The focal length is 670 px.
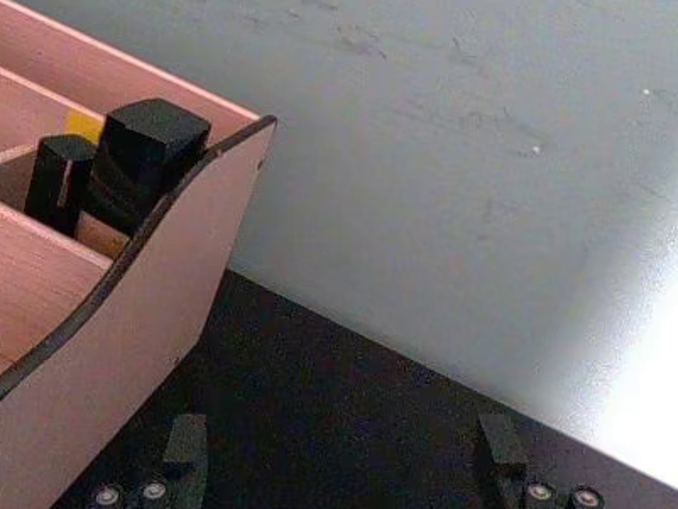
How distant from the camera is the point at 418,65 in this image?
0.38 m

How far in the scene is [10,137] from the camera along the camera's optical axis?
0.934ft

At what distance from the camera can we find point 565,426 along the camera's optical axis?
0.45m

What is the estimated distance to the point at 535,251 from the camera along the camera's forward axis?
407 mm

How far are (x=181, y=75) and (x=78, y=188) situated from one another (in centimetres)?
19.2

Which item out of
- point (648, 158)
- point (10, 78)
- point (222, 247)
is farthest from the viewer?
point (648, 158)

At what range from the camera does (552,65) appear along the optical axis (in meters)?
0.36

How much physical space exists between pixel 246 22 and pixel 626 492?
362mm

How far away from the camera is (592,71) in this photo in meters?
0.36

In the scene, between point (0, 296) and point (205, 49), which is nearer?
point (0, 296)

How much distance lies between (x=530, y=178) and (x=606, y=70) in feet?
0.23

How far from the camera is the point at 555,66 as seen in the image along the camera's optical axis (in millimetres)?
363

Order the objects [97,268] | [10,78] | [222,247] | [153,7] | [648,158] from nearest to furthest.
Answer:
[97,268]
[10,78]
[222,247]
[648,158]
[153,7]

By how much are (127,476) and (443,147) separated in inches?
9.67

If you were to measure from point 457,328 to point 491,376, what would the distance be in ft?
0.13

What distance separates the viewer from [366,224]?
1.397 feet

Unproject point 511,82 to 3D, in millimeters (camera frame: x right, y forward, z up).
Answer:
(96, 372, 97)

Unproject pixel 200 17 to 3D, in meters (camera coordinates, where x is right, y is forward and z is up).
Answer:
(-0.085, 0.398, 0.145)

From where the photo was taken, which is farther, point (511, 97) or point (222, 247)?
point (511, 97)

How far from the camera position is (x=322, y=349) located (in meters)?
0.41

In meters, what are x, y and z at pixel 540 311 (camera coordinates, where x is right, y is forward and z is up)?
(0.125, 0.421, -0.035)

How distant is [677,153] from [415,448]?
215 mm

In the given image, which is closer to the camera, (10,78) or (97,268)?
(97,268)
